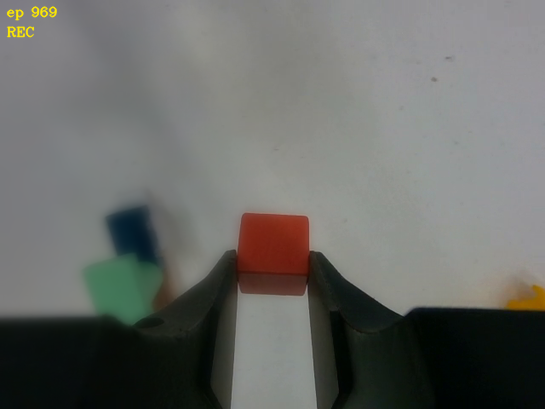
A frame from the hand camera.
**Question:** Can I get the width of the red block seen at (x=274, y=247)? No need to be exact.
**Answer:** 3 centimetres.

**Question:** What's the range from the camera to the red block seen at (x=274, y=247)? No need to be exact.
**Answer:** 14 centimetres.

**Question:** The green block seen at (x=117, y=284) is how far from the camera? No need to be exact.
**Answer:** 21 centimetres.

